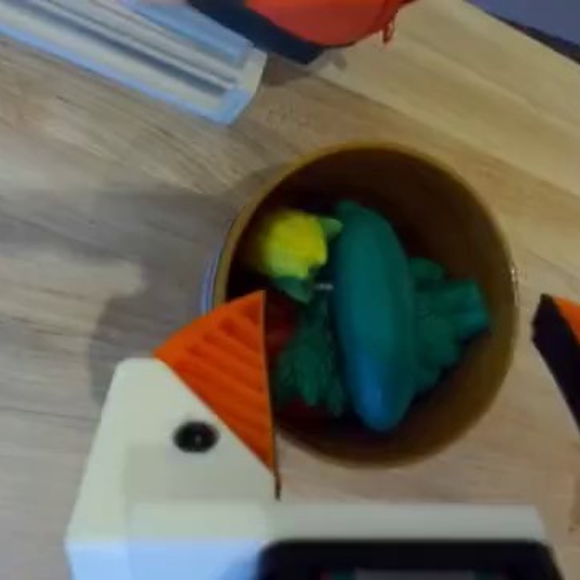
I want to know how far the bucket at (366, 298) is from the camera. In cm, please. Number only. 23.1
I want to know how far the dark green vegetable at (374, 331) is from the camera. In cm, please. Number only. 22.9
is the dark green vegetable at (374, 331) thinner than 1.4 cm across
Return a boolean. False
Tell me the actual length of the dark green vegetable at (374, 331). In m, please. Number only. 0.093
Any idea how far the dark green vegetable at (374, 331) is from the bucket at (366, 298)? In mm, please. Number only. 13
